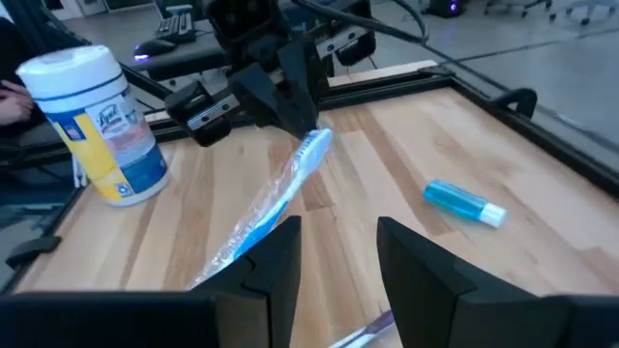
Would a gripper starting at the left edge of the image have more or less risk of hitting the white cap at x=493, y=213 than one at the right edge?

less

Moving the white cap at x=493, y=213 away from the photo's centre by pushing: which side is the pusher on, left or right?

left

